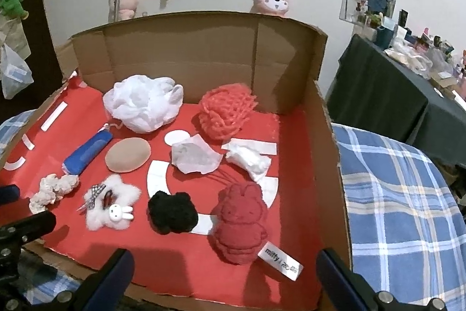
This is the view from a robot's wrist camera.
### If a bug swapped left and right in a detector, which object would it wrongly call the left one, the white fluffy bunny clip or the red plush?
the red plush

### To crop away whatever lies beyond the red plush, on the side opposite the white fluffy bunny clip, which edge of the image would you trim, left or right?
right

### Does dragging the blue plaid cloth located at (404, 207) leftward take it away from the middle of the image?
no

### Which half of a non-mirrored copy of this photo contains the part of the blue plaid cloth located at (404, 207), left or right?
right

